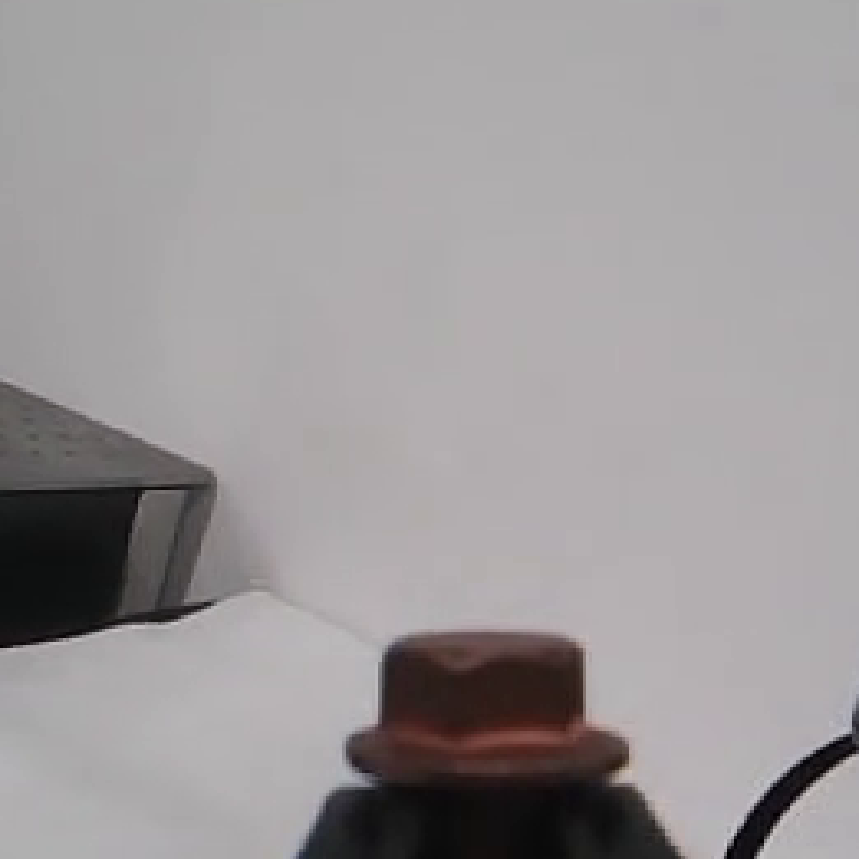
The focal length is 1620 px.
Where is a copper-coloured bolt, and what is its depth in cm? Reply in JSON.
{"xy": [478, 709], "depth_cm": 11.3}
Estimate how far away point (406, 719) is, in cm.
11.5
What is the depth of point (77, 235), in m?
0.941
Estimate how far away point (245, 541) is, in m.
0.900
